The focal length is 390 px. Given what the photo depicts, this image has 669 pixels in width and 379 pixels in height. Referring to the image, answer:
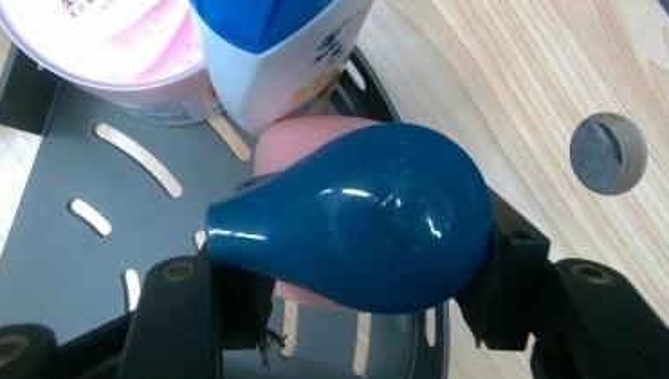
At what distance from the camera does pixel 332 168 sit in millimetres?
78

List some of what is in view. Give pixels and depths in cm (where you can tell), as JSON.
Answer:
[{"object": "pink bottle", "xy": [300, 143]}, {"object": "jar", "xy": [92, 33], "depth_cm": 13.4}, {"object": "tube", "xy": [284, 46]}]

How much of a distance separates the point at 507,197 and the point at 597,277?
16.7 centimetres

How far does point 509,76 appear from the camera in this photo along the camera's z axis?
0.762 ft

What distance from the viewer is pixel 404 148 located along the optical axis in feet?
0.259

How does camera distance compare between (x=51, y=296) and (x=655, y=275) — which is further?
(x=655, y=275)

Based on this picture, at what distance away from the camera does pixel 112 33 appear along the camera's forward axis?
13.5 centimetres

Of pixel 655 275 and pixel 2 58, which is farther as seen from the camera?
pixel 655 275

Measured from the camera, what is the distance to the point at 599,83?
9.45 inches

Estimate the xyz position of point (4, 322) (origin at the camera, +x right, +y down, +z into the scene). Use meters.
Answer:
(-0.165, 0.066, 0.189)

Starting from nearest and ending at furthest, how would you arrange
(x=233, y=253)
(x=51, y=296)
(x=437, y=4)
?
(x=233, y=253) < (x=51, y=296) < (x=437, y=4)

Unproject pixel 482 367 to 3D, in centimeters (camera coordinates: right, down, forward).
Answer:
(8.3, 10.0, 22.4)

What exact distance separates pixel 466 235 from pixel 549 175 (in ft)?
0.610

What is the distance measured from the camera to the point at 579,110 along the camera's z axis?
23.8cm

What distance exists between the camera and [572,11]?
239mm

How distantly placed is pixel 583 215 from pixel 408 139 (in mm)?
205

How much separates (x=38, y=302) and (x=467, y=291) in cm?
21.0

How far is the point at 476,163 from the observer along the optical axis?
228 millimetres
